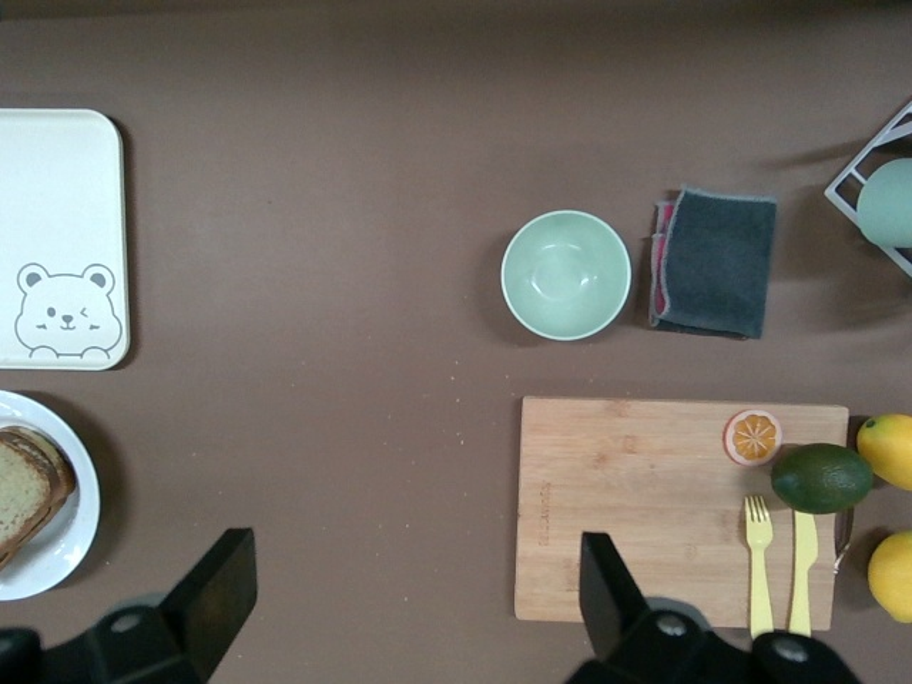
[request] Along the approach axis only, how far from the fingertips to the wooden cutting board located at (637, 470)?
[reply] 38.6 cm.
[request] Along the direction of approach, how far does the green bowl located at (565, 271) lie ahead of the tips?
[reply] 39.6 cm.
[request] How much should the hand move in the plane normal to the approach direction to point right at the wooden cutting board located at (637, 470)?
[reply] 19.6 cm to the right, 11.5 cm down.
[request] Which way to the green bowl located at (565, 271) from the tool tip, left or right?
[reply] Right.
